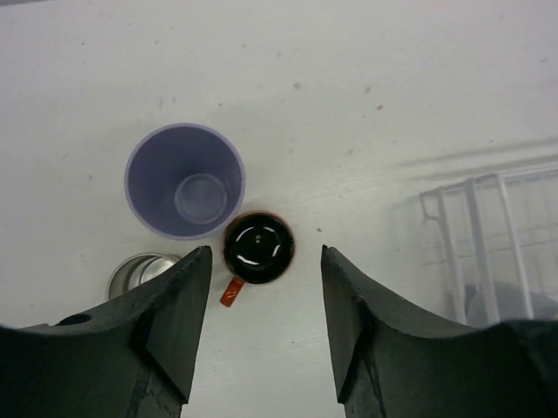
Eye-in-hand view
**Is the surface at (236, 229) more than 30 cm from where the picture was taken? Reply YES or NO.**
YES

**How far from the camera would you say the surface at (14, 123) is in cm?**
39.8 cm

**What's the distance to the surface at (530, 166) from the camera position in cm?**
45.2 cm

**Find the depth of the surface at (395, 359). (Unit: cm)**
6.7 cm

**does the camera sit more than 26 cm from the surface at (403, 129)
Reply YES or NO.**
YES

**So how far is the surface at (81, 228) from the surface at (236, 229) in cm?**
18.3 cm

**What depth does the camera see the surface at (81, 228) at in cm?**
39.5 cm

